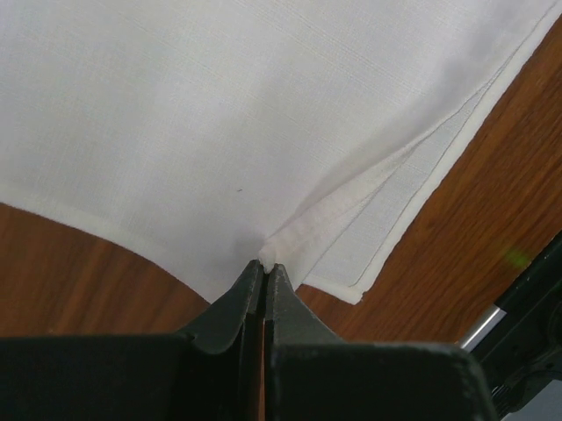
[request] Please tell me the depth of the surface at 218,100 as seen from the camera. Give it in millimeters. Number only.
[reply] 154
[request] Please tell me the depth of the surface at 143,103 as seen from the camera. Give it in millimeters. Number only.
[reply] 150
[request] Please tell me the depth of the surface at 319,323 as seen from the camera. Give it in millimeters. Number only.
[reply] 83
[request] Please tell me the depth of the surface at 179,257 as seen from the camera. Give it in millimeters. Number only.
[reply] 182
